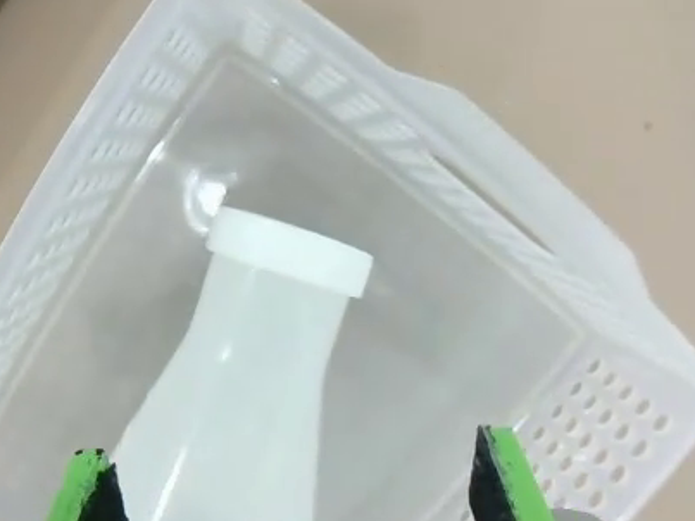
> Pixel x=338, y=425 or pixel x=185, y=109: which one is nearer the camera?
Pixel x=185, y=109
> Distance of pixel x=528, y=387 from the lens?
25.7 cm
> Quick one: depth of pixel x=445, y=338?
24.6 cm
